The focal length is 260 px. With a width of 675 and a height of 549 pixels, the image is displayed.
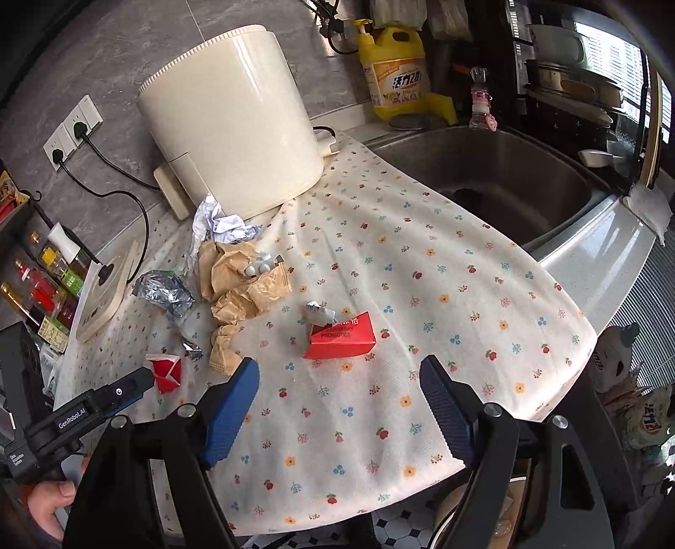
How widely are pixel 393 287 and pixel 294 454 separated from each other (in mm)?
151

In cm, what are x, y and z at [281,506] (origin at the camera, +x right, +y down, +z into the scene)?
(-3.8, 14.9, 12.8)

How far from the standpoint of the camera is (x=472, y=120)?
0.31m

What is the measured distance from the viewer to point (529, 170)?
34.8 cm

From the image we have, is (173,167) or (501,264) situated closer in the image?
(501,264)

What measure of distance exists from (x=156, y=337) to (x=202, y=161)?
0.22 metres

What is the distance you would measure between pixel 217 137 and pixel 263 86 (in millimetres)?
81

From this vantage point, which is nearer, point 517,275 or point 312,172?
point 517,275

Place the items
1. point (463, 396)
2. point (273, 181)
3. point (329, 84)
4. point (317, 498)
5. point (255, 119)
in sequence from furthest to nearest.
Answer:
point (329, 84)
point (273, 181)
point (255, 119)
point (317, 498)
point (463, 396)

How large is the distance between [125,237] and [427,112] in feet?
2.47

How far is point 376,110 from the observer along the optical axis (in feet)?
1.50

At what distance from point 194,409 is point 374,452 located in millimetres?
119

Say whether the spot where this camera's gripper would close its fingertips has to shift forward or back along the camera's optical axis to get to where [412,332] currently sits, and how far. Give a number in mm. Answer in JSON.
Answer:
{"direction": "forward", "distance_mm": 55}

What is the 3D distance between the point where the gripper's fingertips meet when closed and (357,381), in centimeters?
5.6

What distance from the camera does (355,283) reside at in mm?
227

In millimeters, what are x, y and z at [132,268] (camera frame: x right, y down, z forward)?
(-401, -40, 390)

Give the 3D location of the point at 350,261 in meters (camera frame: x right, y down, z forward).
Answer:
(0.013, -0.026, 0.245)

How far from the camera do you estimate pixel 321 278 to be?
0.801 feet

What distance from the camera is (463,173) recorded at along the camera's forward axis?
0.47 metres

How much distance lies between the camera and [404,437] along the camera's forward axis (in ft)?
0.46

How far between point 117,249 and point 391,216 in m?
0.63

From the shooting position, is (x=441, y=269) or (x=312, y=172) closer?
(x=441, y=269)

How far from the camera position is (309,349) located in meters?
0.17

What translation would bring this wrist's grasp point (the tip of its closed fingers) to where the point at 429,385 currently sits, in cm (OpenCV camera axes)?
(3.5, 0.1, -3.8)

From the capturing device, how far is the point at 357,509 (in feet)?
0.40

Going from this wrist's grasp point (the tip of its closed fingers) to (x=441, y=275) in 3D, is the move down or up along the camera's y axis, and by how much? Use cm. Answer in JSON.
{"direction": "up", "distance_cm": 4.8}

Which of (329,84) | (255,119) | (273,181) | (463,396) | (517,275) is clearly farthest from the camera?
(329,84)
